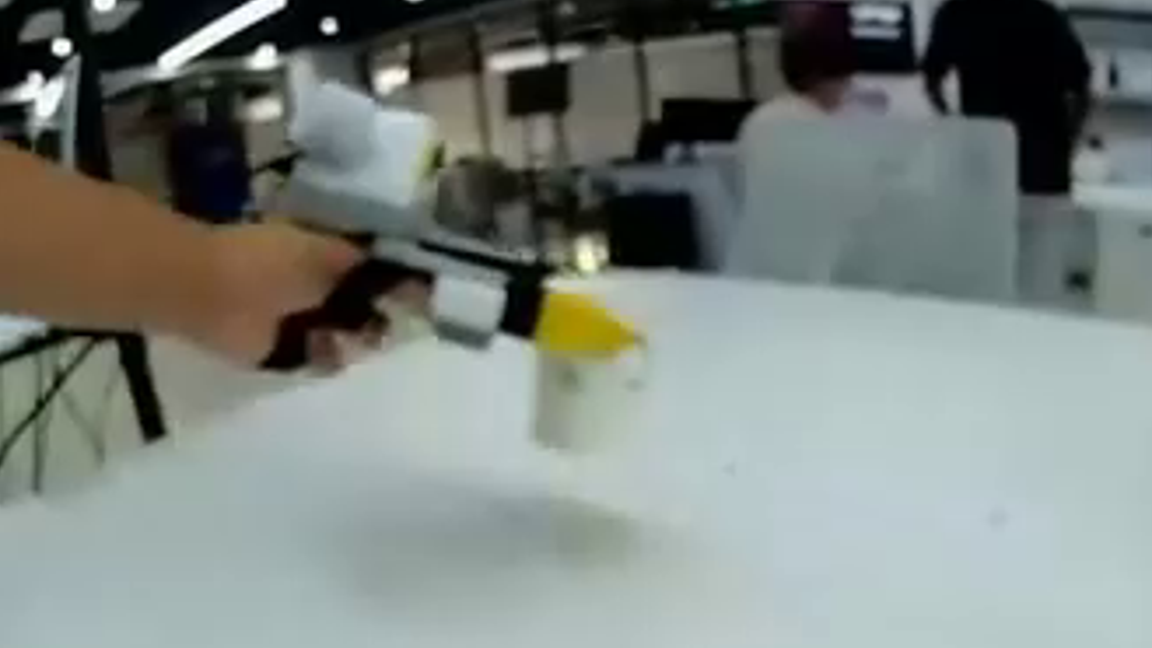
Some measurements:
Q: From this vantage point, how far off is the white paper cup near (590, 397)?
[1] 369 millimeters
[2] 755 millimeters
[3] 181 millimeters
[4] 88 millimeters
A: 1
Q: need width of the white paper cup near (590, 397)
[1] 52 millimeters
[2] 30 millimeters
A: 1
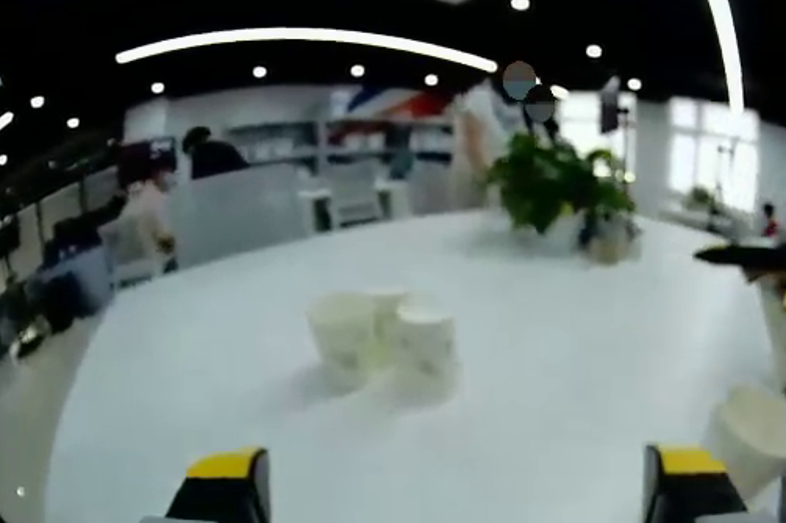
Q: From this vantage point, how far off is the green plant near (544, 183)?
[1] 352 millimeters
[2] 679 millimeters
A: 2
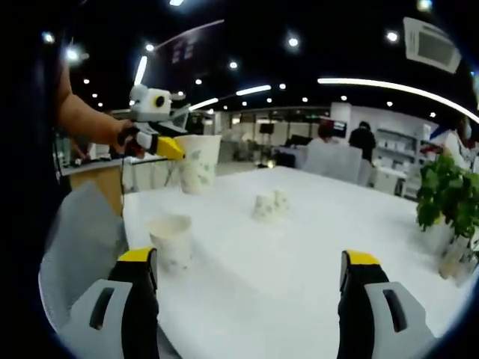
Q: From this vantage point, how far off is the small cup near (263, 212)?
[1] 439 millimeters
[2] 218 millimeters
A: 1
